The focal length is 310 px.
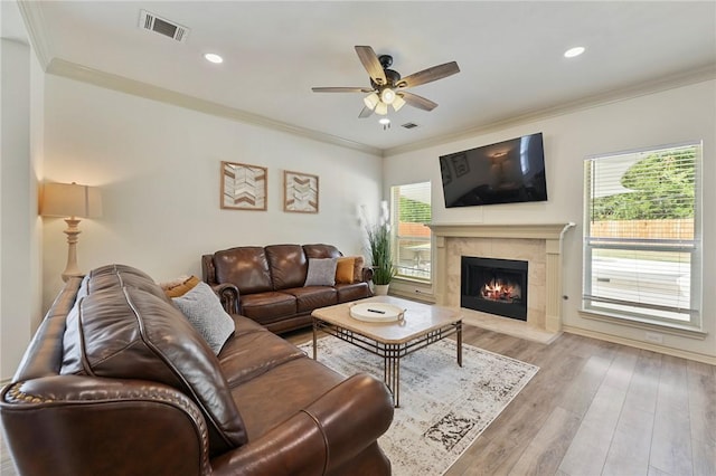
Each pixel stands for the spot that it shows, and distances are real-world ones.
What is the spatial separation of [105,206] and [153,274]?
820 millimetres

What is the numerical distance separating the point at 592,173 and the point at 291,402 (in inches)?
151

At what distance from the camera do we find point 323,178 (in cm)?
482

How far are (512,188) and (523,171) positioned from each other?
0.23m

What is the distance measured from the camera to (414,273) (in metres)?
5.32

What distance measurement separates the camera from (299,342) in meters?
3.19

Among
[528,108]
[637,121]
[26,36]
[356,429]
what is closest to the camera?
[356,429]

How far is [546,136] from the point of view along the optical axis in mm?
3676

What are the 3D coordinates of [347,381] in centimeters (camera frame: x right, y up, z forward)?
(-4, -51, 109)

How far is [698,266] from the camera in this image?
2.79 meters

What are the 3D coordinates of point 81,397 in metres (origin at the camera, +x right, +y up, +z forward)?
(-0.55, -0.32, 0.61)

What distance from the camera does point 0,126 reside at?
2162mm

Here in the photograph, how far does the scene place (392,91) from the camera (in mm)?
2531

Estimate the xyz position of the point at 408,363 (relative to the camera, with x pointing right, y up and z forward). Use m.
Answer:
(0.45, -1.10, 2.69)

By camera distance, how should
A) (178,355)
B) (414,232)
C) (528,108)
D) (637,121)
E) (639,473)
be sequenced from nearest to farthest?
(178,355) < (639,473) < (637,121) < (528,108) < (414,232)

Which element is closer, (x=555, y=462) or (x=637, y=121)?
(x=555, y=462)

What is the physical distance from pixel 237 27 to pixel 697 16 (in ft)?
10.5

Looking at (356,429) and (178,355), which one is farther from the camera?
(356,429)

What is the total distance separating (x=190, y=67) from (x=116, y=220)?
5.55ft

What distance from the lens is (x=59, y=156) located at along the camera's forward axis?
9.31 feet

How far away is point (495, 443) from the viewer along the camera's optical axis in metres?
1.72

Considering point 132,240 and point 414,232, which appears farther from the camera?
point 414,232

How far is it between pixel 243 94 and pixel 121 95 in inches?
46.2
